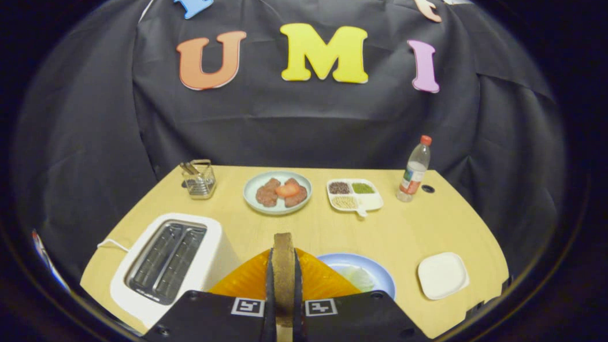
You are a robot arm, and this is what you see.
(1) Give a pixel on a blue plate, and its distance along the optical axis in millimeters.
Solution: (379, 274), 280mm
(2) Find the pale wooden table. Give the pixel, then the depth in millimeters.
Solution: (407, 233), 401mm
